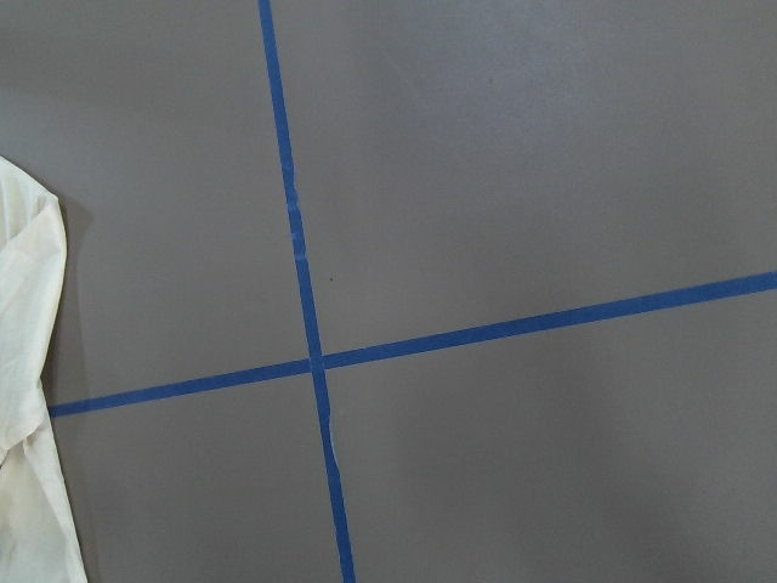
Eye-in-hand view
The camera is 37.2 cm above the table.
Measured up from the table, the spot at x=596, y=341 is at 0.0 cm.
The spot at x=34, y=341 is 1.8 cm above the table.
